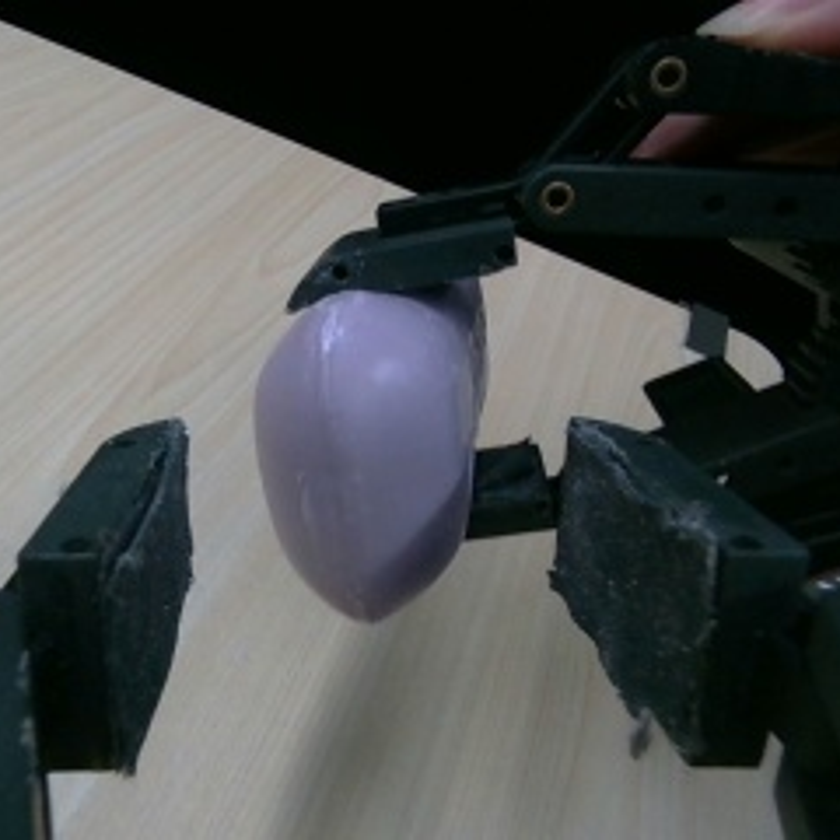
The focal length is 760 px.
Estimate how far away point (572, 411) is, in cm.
35.2
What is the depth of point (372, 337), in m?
0.118
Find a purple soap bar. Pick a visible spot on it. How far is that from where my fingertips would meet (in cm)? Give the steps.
Where the fingertips would meet: at (383, 470), depth ≈ 11.4 cm
Purple soap bar: at (372, 379), depth ≈ 11.4 cm
Ahead = object depth − fingertip depth = 11.4 − 11.4 = 0.0 cm
Right of the fingertips ≈ -0.1 cm
Down from the fingertips ≈ -1.4 cm
Straight-line distance = √(ahead² + right² + down²) = √(0.0² + (-0.1)² + (-1.4)²) = 1.4 cm
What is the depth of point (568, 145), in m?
0.127
